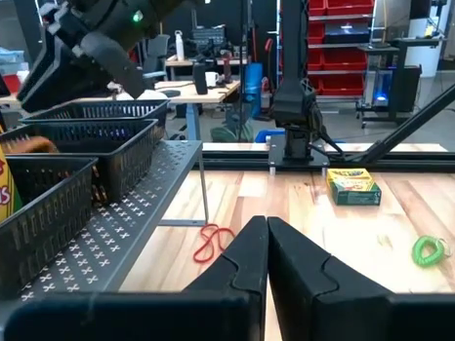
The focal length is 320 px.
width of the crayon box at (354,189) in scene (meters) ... 0.080
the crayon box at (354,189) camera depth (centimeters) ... 53.0
